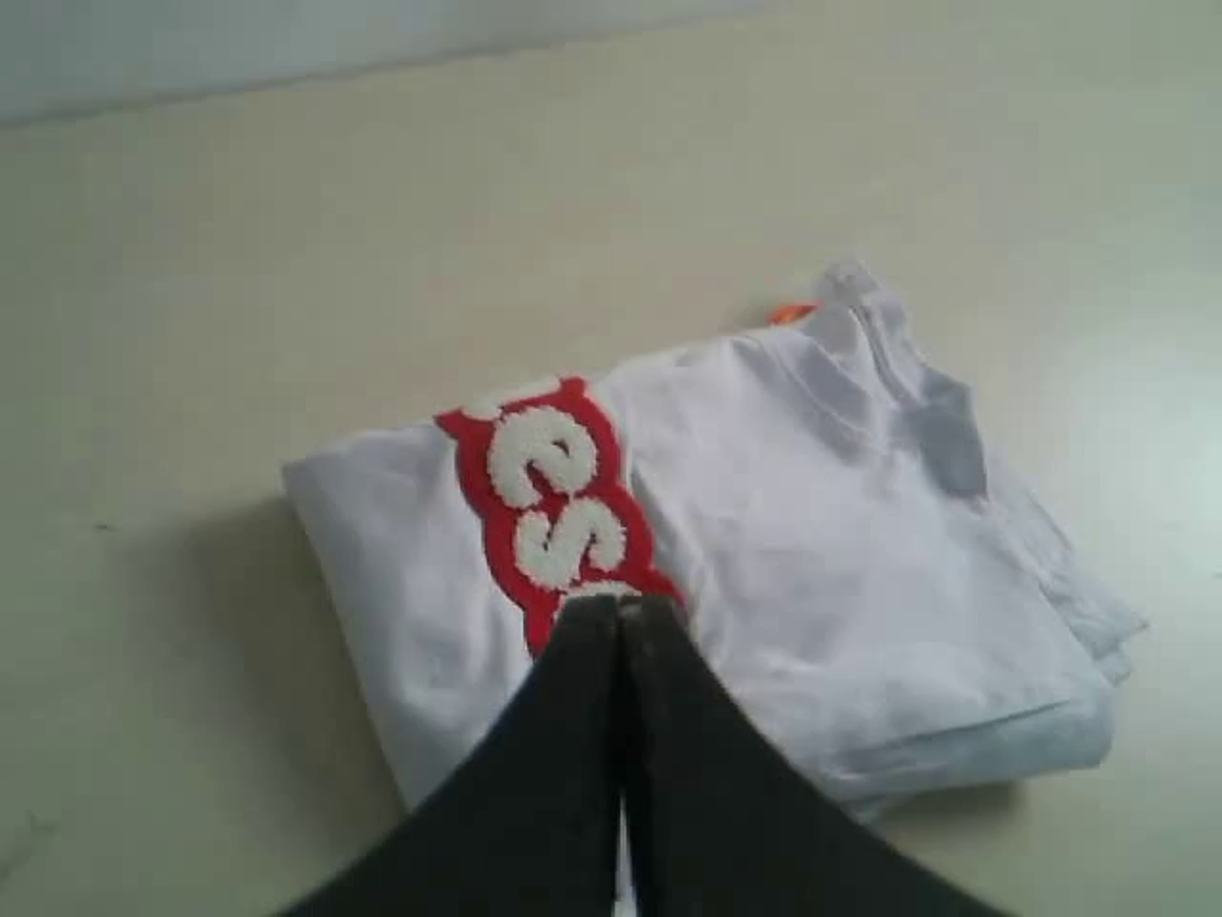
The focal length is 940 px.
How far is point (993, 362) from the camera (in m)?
0.523
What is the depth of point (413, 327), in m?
0.455
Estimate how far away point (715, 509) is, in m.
0.404
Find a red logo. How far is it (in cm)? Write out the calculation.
Pixel: (556, 507)
Endpoints: (484, 536), (625, 481)
Apparent span = √((625 − 484)² + (536 − 481)²) = 151 px
True span ≈ 6.3 cm
Depth = focal length × true span / apparent span = 940 × 6.3 / 151 = 39.2 cm
